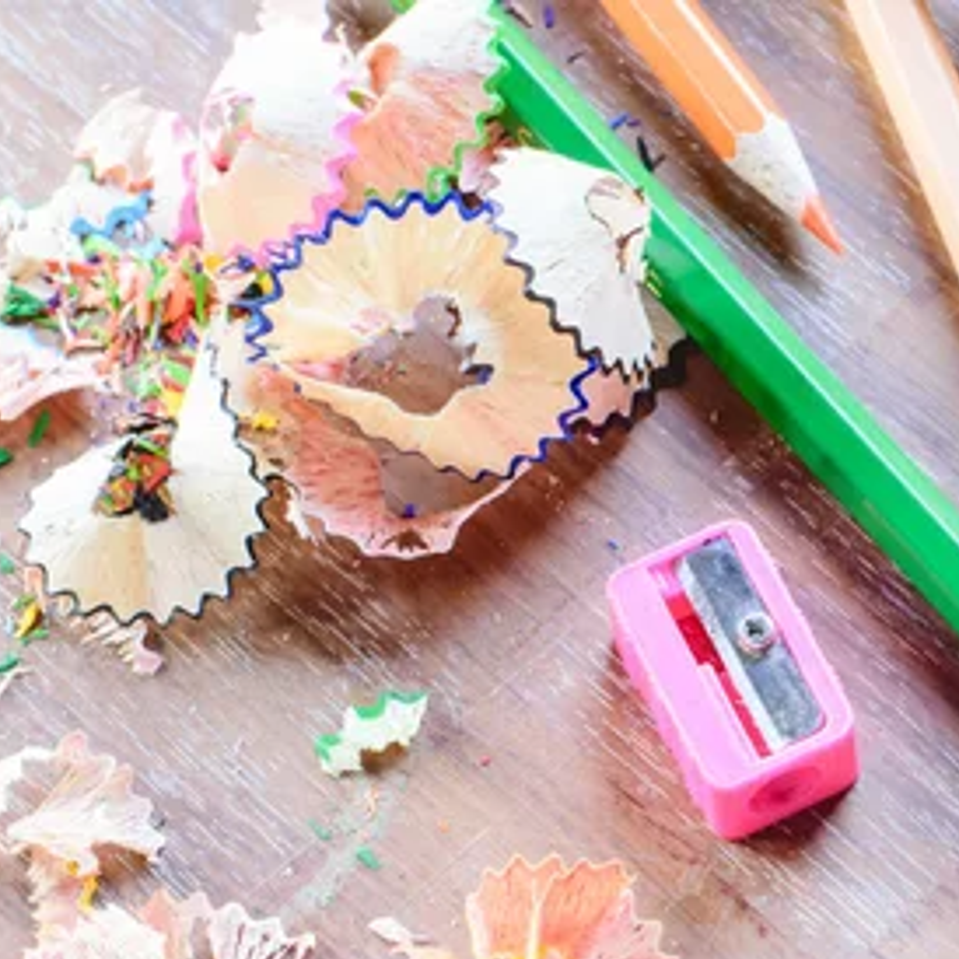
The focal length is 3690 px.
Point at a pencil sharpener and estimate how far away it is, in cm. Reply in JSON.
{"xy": [733, 680], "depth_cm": 34.3}
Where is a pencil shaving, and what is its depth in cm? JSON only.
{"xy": [393, 302], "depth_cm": 35.6}
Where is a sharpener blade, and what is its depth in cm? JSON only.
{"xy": [750, 645], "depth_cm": 34.1}
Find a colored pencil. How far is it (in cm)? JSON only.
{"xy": [852, 449], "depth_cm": 35.5}
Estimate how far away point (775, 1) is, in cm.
38.2
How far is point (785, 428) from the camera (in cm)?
36.1
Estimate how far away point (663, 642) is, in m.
0.344
